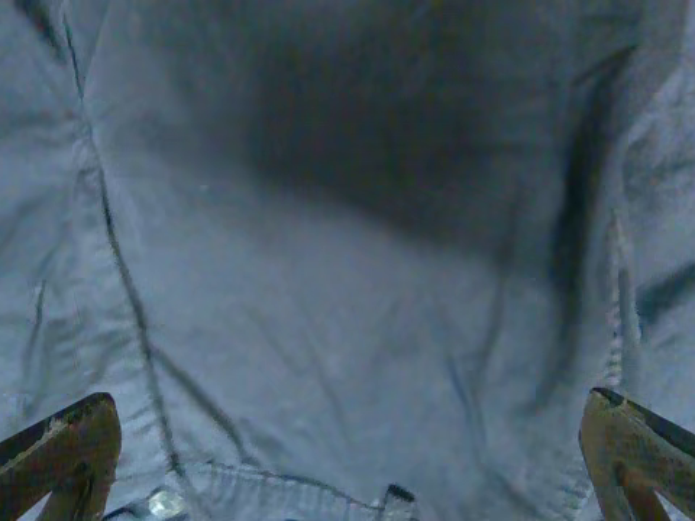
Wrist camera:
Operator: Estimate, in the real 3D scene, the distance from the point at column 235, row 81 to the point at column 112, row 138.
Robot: Roughly 65 millimeters.
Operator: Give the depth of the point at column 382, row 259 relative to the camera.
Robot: Roughly 226 millimeters.
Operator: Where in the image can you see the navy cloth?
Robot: column 351, row 261
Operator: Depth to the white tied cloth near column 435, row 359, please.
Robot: I don't see the white tied cloth anywhere in the frame.
